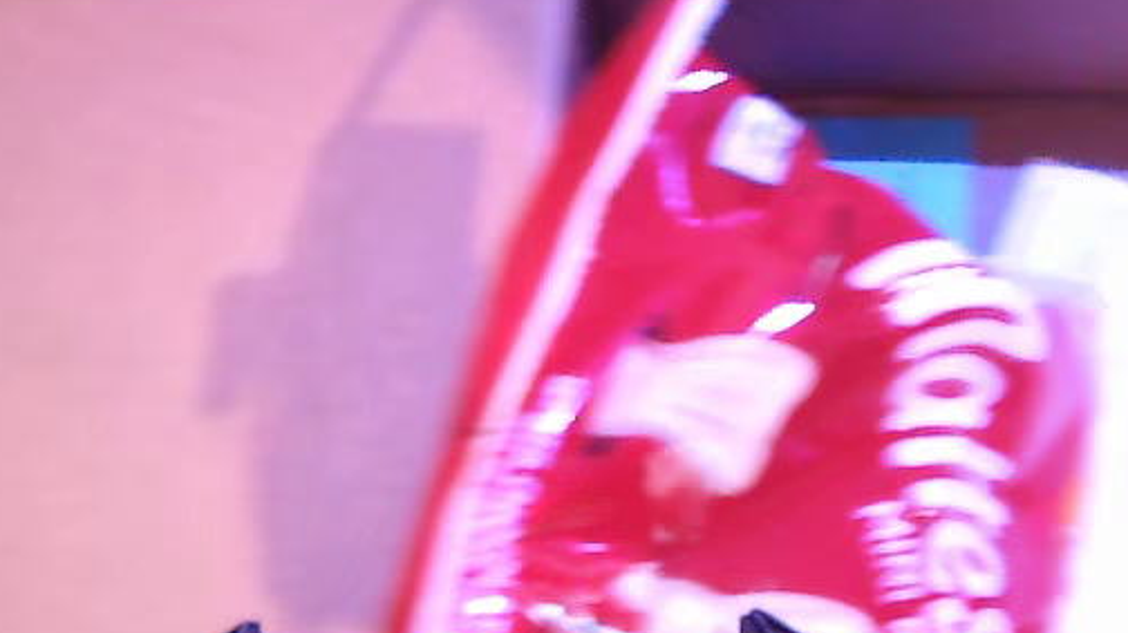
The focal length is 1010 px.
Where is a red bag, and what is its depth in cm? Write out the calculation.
Location: (786, 551)
Edges: (462, 410), (1064, 586)
Span in pixels = sqrt((1064 - 462)^2 + (586 - 410)^2) = 627 px
Physical span ≈ 9.1 cm
Depth = focal length * physical span / span in pixels = 1010 * 9.1 / 627 = 14.7 cm
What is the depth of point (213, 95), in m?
0.161
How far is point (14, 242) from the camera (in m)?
0.160
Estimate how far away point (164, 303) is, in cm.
16.2
